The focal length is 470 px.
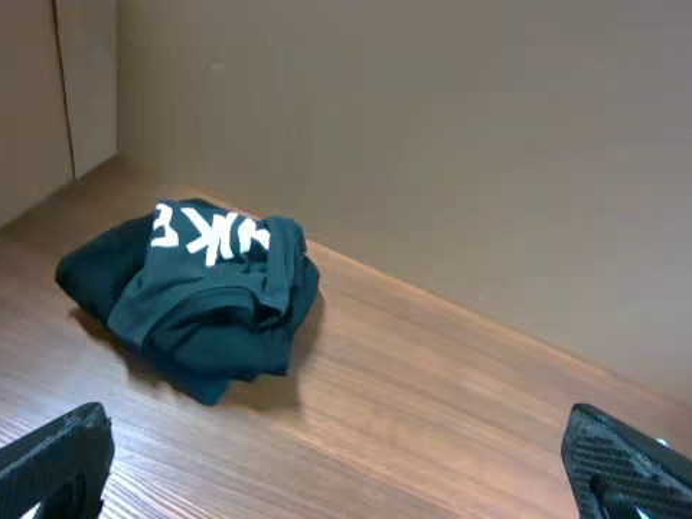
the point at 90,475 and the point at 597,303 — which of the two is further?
the point at 597,303

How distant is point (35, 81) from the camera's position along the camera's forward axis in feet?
2.17

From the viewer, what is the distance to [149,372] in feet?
2.02

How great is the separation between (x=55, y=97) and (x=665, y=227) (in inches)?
36.98

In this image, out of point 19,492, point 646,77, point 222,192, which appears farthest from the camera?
point 222,192

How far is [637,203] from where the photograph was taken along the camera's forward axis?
26.57 inches

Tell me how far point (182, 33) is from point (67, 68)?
0.18 m

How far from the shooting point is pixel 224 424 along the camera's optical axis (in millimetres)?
596

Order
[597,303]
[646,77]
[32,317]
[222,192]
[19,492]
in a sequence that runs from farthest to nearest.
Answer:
[222,192] → [597,303] → [32,317] → [646,77] → [19,492]

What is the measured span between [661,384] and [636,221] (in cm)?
37.0

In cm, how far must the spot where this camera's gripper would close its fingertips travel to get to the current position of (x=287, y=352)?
51.3

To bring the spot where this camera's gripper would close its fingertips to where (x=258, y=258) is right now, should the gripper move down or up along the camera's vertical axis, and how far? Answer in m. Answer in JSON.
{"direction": "up", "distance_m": 0.035}

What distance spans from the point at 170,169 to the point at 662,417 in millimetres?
1018

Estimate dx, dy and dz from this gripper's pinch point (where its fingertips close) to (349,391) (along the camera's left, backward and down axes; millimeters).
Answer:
(-7, -590, 160)

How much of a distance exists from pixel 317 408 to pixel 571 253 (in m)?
0.47

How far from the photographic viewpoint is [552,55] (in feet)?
1.94

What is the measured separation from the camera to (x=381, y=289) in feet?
2.81

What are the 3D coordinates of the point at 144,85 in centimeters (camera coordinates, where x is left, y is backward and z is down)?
(35.0, -80.4, -30.2)

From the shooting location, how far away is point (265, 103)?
75.5cm

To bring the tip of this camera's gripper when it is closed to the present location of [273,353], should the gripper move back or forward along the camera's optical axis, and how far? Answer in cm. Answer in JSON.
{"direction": "forward", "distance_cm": 49.1}

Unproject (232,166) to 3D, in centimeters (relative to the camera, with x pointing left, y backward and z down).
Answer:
(20.8, -85.4, -17.0)

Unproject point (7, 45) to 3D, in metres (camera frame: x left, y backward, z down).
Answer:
(0.442, -0.600, -0.280)

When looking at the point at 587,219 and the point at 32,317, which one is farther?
the point at 587,219

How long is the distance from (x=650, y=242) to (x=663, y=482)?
0.76 meters

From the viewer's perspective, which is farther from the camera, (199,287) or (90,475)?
(199,287)

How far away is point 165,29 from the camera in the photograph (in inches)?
28.72

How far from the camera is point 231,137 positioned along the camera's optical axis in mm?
817
